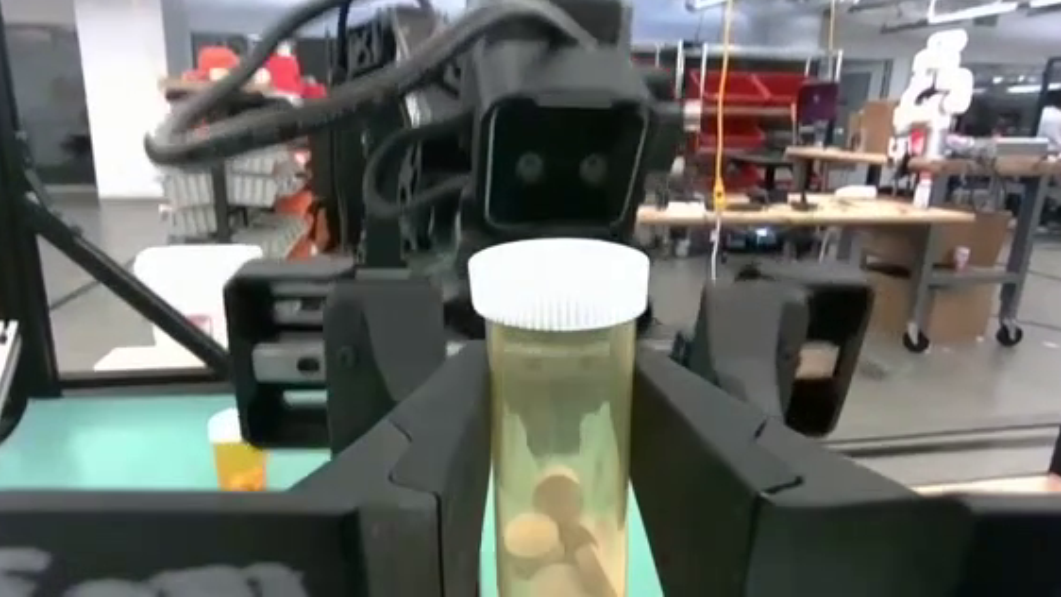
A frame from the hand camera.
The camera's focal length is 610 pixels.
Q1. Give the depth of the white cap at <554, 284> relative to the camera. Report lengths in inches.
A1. around 3.3 in

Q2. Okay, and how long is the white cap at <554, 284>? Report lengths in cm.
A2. around 2.4 cm

